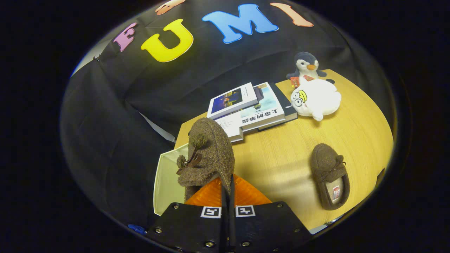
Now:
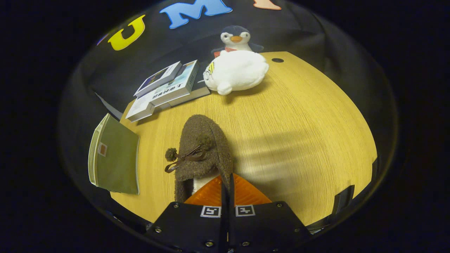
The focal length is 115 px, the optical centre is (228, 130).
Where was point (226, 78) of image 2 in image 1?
[318, 106]
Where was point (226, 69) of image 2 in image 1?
[317, 98]
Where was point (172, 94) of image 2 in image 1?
[268, 119]
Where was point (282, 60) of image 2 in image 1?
[333, 81]
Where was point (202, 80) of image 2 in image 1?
[290, 105]
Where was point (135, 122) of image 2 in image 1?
hidden
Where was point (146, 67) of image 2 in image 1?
[201, 87]
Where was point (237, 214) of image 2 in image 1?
on the gripper
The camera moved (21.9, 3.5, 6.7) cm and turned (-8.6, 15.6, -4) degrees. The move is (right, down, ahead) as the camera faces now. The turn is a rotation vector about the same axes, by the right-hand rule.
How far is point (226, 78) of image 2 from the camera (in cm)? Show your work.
Same point in image 1: (318, 106)
Lens distortion: too large to triangulate
Depth by eye ≈ 26.8 cm
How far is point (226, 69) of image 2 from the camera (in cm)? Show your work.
Same point in image 1: (317, 98)
Lens distortion: too large to triangulate
Depth by eye ≈ 25.7 cm
